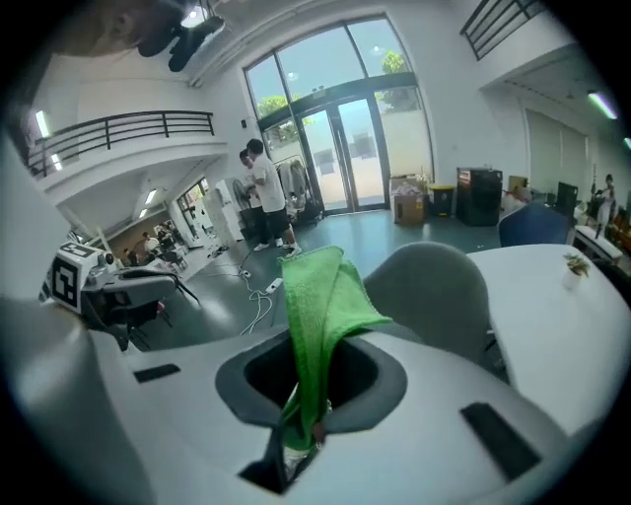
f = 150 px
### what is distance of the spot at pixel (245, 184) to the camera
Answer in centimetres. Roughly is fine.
214 cm

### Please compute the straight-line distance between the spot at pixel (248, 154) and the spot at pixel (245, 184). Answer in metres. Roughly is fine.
0.65 m

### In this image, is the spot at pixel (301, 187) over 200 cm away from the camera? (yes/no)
Yes

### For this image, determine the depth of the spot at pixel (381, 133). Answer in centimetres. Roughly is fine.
215 cm

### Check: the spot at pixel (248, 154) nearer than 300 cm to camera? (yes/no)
Yes

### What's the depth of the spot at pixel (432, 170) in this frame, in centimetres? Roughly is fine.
211 cm

